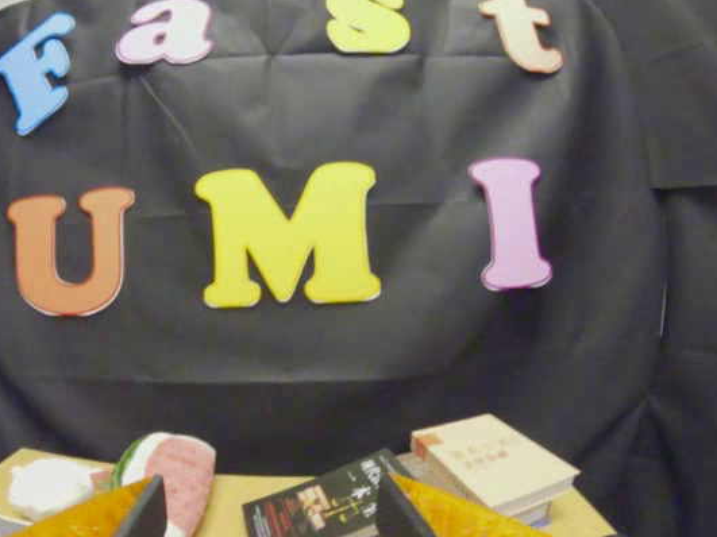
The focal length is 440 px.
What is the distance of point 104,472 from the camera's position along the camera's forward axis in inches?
23.20

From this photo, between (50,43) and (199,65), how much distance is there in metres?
0.487

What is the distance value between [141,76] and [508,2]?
3.044 ft

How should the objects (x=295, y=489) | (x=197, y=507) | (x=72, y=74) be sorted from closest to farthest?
(x=197, y=507) < (x=295, y=489) < (x=72, y=74)

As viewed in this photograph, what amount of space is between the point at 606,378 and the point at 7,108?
5.605ft

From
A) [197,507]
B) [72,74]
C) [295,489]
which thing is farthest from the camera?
[72,74]

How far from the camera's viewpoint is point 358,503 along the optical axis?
0.536 metres

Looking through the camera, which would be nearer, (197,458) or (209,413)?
(197,458)

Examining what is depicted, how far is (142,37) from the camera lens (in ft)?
2.637

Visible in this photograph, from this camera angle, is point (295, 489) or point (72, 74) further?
point (72, 74)

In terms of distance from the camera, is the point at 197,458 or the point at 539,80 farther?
the point at 539,80

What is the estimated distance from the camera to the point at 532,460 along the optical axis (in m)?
0.557

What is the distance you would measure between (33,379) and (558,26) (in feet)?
5.432

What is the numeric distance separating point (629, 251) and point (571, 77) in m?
0.485

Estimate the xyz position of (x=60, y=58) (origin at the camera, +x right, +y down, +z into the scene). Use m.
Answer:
(-0.728, -0.644, 0.790)

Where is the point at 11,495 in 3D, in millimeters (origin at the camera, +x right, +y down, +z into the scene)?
(-550, 435, 440)

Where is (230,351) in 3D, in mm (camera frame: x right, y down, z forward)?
(-255, 193, 837)

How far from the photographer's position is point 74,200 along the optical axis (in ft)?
2.684

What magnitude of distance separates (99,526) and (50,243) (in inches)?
37.98

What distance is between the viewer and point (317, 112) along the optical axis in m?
0.834

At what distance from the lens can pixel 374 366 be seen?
85.0 cm

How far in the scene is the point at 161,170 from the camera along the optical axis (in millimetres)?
829

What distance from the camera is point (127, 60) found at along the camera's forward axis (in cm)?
80.4
